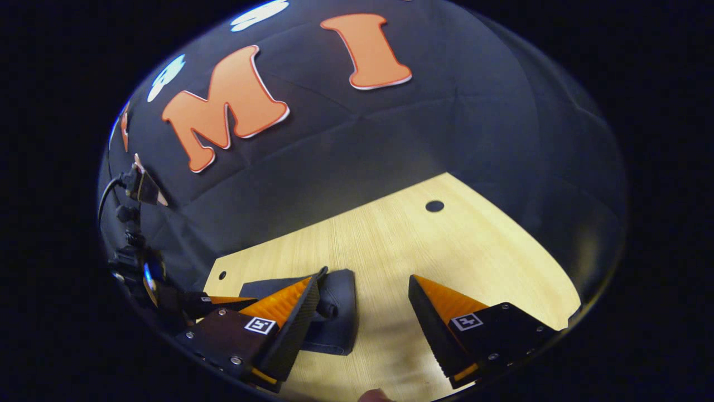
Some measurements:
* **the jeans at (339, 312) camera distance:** 11.0 in
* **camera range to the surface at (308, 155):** 17.2 in
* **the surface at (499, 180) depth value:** 21.2 in
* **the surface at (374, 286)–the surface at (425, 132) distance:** 19.1 in
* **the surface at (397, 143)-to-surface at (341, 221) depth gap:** 4.1 in
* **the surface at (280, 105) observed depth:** 12.7 in
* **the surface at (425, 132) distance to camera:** 18.4 in
